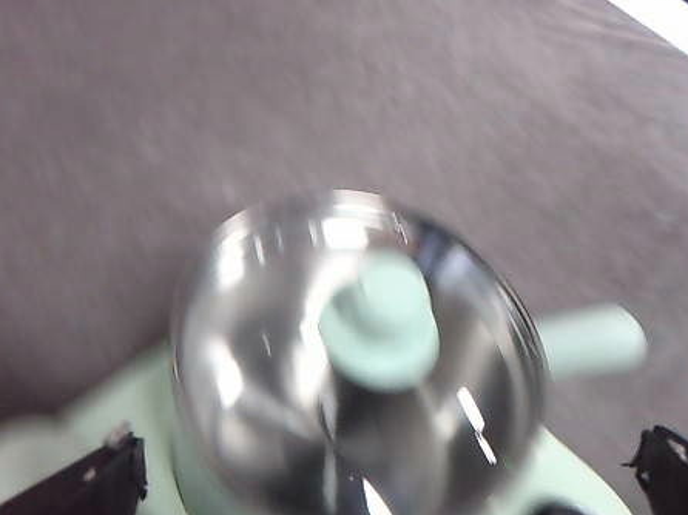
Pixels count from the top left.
Q1. how far between the spot at pixel (x=657, y=258) and the lid seen at (x=369, y=361)
A1. 39.6 cm

Q2. The spot at pixel (x=5, y=76) is how far from the camera?
A2. 54.5 cm

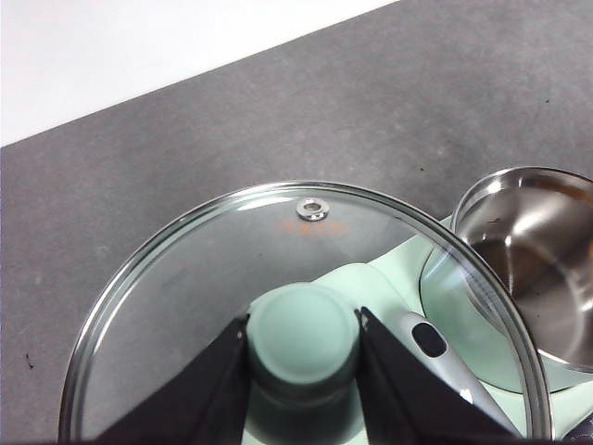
Q3. how far between the spot at pixel (x=553, y=350) and the spot at pixel (x=184, y=288)
A3. 32.7 cm

Q4. The spot at pixel (x=553, y=350) is how far from the camera?
A4. 35.0 cm

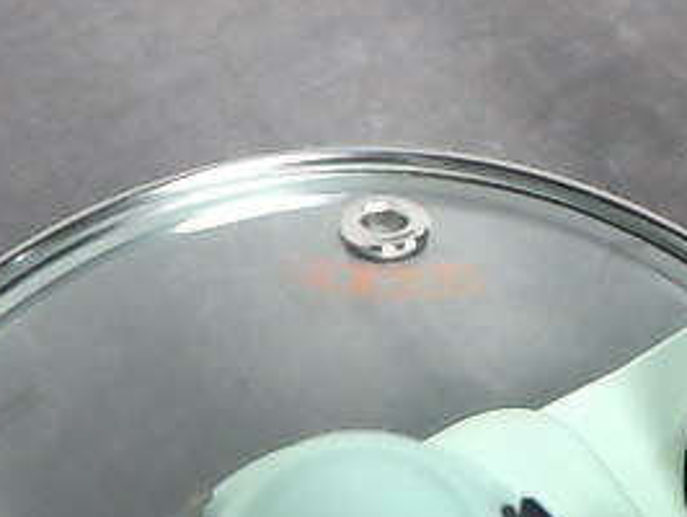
Q5. how far between the spot at pixel (x=326, y=368) and the spot at pixel (x=437, y=502)
A5. 6.0 cm

Q6. The lid seen at (x=86, y=394) is how far from the camera?
A6. 15.5 cm

